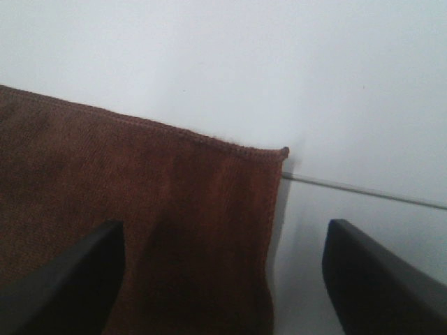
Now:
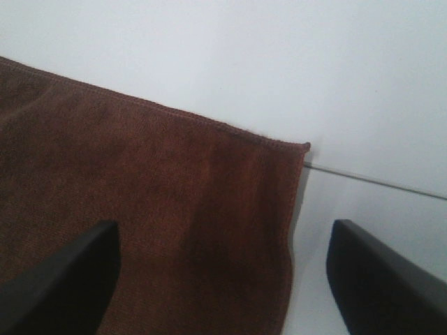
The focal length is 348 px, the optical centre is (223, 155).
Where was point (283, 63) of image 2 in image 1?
[254, 61]
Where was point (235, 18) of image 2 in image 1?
[199, 14]
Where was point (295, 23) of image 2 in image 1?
[266, 17]
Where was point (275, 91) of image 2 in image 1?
[246, 92]
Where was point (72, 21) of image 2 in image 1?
[14, 24]
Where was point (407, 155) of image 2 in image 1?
[405, 160]
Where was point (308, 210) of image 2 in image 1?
[290, 231]
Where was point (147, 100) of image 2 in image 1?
[96, 107]
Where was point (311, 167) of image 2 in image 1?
[292, 178]
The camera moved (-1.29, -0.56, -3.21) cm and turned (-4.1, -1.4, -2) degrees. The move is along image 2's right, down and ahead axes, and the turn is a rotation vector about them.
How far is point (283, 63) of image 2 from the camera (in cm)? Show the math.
In image 1: (254, 61)
Lens distortion: small
Without the rotation = (254, 61) rotated by (4.1, 1.4, 2) degrees = (267, 35)
Parallax in y = 35 - 63 = -28 px
Pixels from centre = 35 - 155 = -120 px
Depth = (focal length · move down - pixels from centre · move ahead) / parallax = (348 · (-0.56) - (-120) · (-3.21)) / (-28) = (-194.88 - 385.2) / (-28) = -580.08 / (-28) = 20.7 cm
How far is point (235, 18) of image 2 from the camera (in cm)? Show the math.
In image 1: (199, 14)
Lens distortion: small
Without the rotation = (199, 14) rotated by (4.1, 1.4, 2) degrees = (212, -16)
Parallax in y = -16 - 18 = -34 px
Pixels from centre = -16 - 155 = -171 px
Depth = (focal length · move down - pixels from centre · move ahead) / parallax = (348 · (-0.56) - (-171) · (-3.21)) / (-34) = (-194.88 - 548.91) / (-34) = -743.79 / (-34) = 21.9 cm
